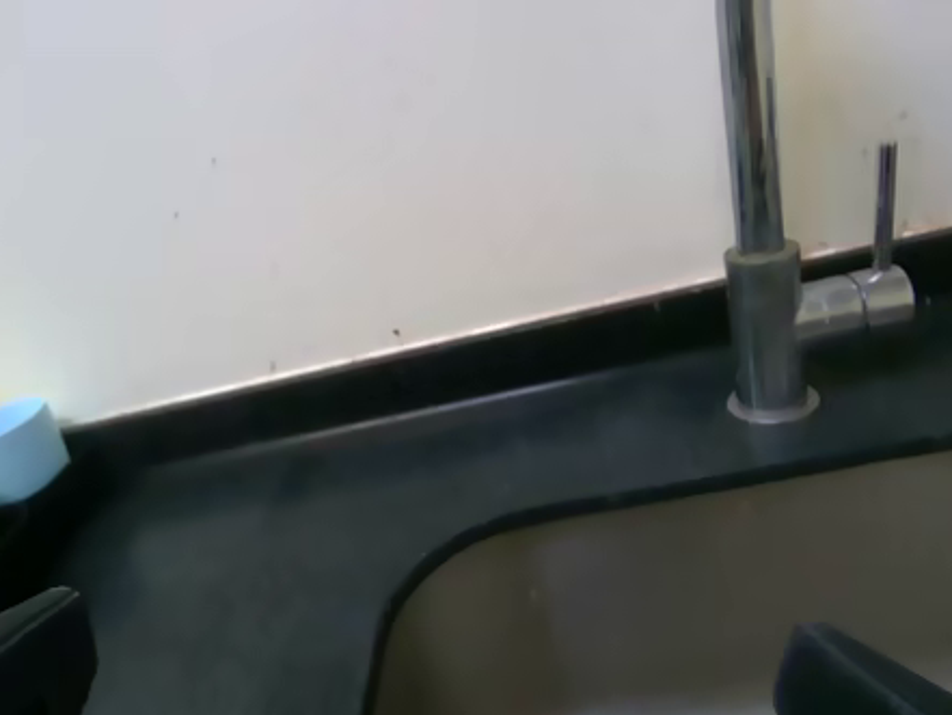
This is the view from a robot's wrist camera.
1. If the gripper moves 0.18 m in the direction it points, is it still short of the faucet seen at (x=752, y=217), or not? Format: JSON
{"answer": true}
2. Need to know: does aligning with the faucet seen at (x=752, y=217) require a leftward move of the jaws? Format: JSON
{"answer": false}
